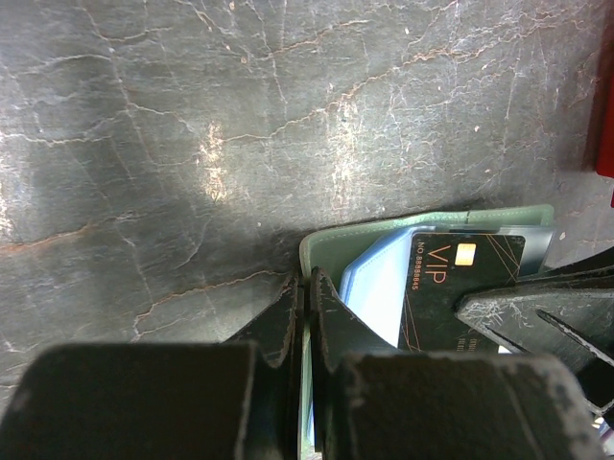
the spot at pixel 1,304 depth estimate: 10.3 centimeters
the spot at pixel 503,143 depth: 19.4 centimeters
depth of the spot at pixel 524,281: 18.4 centimeters
